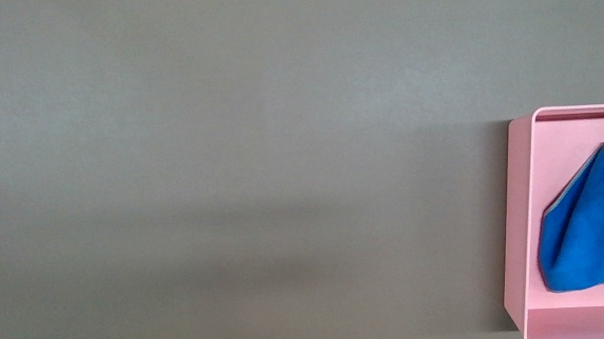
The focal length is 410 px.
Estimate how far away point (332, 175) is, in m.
0.623
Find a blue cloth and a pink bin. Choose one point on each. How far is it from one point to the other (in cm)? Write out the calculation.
Blue cloth: pixel (582, 248), depth ≈ 59.7 cm
Pink bin: pixel (551, 141), depth ≈ 60.4 cm
Gap in the image plane ≈ 16.5 cm
Depth gap = 60.4 − 59.7 = 0.7 cm
Distance = √(gap in the image plane² + depth gap²) = √(16.5² + 0.7²) = 16.5 cm
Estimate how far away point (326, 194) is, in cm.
62.9
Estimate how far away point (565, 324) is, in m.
0.608
